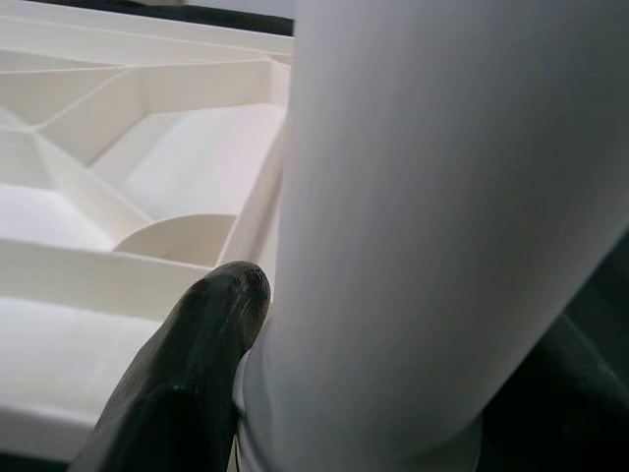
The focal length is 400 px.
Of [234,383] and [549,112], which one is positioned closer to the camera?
[549,112]

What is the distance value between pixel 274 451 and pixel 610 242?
58 mm

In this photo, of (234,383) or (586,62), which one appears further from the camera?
(234,383)

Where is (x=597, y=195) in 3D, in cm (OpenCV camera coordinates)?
(3.3, -0.4, 4.6)

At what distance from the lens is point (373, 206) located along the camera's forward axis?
0.046m

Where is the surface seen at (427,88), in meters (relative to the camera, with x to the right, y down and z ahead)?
(0.011, -0.014, 0.039)

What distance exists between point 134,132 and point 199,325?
0.708 feet

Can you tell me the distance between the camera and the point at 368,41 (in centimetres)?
3.8

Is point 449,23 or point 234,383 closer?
point 449,23

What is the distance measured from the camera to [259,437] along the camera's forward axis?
6.3cm

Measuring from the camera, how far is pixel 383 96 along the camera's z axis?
0.040 metres

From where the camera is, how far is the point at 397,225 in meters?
0.047

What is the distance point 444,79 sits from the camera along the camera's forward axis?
3.9 cm

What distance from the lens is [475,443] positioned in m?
0.062

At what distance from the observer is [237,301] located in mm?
73

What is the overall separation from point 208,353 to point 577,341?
0.057 metres

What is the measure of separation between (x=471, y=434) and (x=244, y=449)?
3.6cm

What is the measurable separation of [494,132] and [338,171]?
0.017 m

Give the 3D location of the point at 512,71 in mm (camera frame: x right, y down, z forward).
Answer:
(19, -15, 38)

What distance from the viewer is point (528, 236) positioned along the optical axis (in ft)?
0.153
